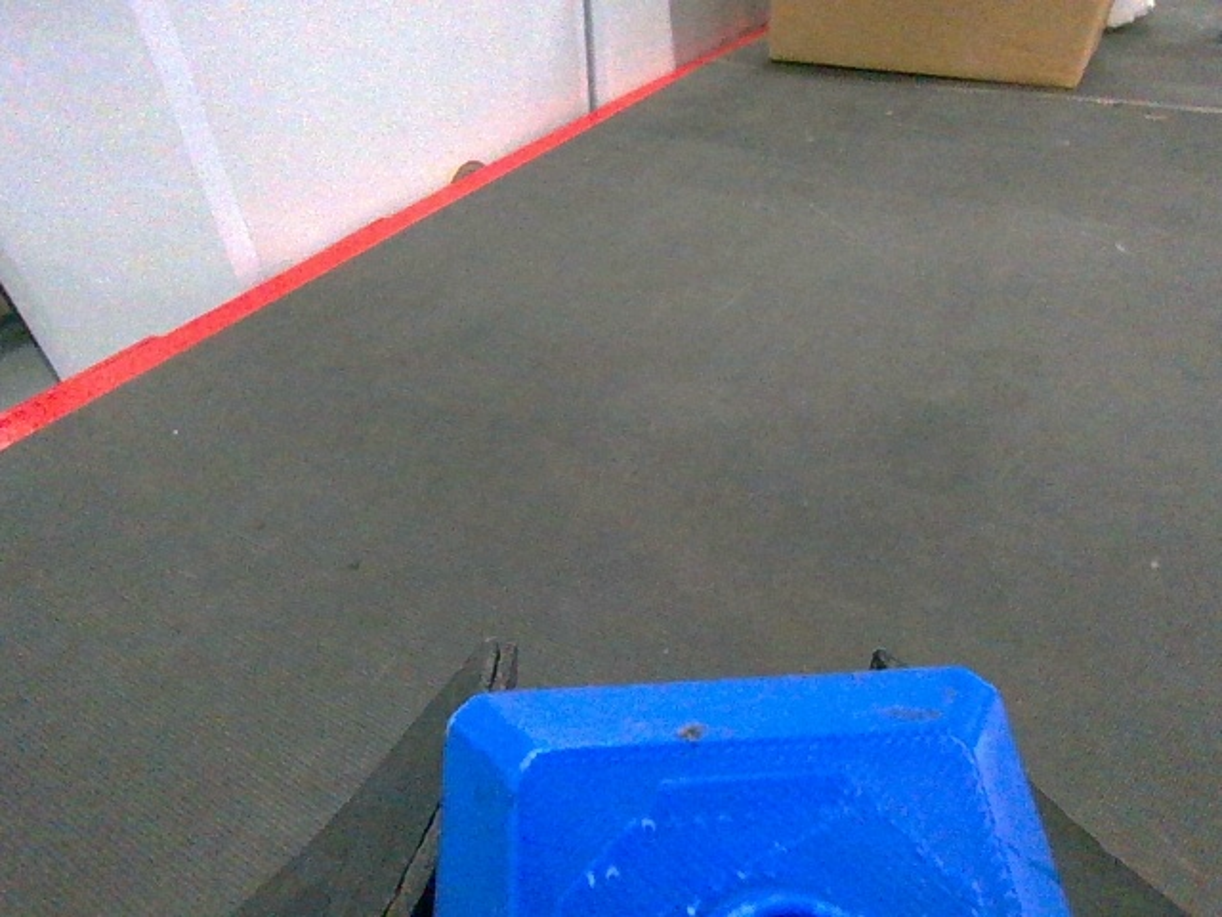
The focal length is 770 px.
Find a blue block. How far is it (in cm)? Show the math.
Position in the image: (867, 793)
Edges: (443, 792), (1030, 792)
Apparent size = 1030 - 443 = 587 px
True size ≈ 4.7 cm
Depth = focal length * true size / apparent size = 770 * 4.7 / 587 = 6.2 cm
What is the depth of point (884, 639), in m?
0.356
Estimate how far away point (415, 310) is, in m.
0.628
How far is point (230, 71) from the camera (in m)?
0.627
